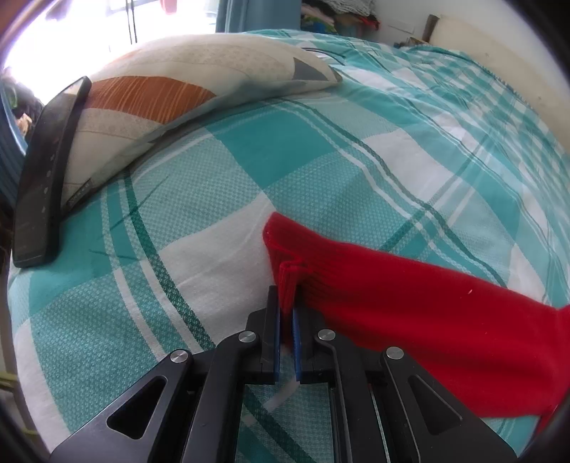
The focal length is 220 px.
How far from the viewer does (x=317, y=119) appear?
0.178 meters

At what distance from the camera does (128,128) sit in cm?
11.8

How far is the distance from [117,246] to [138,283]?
0.099 feet

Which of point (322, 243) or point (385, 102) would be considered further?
point (385, 102)

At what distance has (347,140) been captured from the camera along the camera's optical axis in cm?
16.3

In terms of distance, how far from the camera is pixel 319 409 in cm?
6.9

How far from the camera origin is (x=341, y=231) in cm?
11.5

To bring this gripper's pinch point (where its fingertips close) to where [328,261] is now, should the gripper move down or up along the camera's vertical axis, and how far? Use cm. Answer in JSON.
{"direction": "up", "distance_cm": 2.3}

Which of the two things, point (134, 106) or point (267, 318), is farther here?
point (134, 106)

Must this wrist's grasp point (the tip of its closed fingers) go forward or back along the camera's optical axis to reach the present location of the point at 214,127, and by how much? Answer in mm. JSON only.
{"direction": "forward", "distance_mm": 30}

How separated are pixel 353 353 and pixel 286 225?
0.063m

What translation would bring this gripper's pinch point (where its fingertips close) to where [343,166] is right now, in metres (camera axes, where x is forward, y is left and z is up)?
(0.013, -0.043, 0.083)

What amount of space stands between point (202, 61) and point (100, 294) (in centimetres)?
18.9

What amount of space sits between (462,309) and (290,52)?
0.277 meters

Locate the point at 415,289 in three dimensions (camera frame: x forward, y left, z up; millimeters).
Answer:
(92, -65, -26)

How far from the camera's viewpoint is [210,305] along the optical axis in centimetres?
8.8

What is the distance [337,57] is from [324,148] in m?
0.363

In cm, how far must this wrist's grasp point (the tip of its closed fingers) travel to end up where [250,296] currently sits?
4.0

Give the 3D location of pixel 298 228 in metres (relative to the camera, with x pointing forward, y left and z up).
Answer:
(0.102, -0.007, 0.004)

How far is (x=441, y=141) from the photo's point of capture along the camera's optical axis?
19.1cm

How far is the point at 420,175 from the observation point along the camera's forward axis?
15.2 cm

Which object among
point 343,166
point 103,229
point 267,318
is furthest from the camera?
point 343,166

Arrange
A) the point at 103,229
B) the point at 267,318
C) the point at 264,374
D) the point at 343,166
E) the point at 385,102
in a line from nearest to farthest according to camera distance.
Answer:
the point at 264,374 → the point at 267,318 → the point at 103,229 → the point at 343,166 → the point at 385,102

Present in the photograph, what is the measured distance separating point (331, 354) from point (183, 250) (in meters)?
0.082

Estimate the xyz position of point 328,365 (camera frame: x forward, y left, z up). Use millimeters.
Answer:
(60, -15, -41)

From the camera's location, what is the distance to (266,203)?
0.120 m
